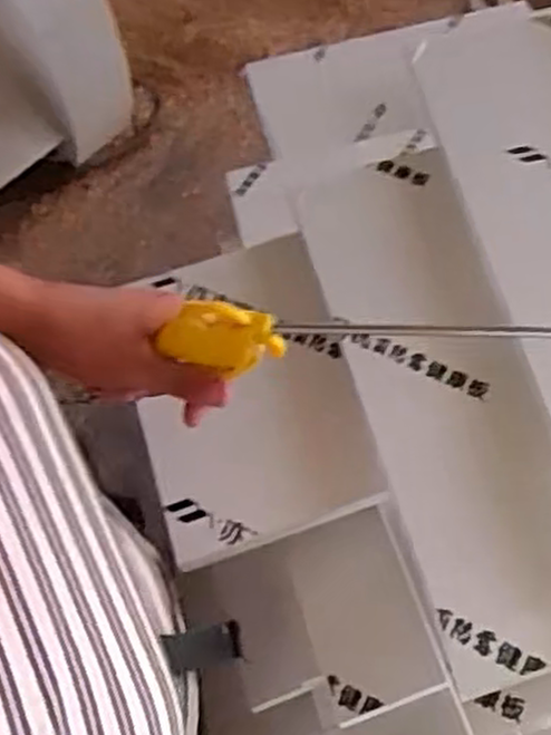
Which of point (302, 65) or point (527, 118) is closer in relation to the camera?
point (527, 118)

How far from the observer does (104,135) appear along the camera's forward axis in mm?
1876

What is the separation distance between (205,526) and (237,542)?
1.01 inches

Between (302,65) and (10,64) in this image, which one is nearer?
(302,65)

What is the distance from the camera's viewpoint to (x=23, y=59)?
163.5 cm

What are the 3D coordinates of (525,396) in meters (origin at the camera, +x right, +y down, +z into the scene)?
(0.180, 0.021, 0.598)

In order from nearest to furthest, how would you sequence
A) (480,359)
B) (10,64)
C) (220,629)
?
(220,629) → (480,359) → (10,64)

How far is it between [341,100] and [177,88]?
2.831 feet

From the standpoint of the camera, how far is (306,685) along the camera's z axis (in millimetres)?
757

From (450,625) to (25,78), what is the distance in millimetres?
1445

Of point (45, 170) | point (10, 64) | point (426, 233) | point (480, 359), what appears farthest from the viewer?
point (45, 170)

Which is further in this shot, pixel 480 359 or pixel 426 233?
pixel 426 233

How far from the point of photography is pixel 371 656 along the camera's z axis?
2.026 ft

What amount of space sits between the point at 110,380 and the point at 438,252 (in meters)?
0.330

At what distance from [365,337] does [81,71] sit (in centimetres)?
131.0

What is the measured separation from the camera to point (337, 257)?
0.746 meters

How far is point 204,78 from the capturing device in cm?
201.8

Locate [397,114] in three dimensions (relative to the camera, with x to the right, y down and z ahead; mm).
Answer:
(185, -383, 1262)

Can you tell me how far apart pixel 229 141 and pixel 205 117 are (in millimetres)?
82

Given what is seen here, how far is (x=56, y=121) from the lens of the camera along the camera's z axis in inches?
68.76

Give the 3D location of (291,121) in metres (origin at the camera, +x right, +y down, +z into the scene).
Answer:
(0.027, -0.402, 1.378)

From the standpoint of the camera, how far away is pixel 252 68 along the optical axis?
1409 millimetres

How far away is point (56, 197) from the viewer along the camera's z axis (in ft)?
6.355
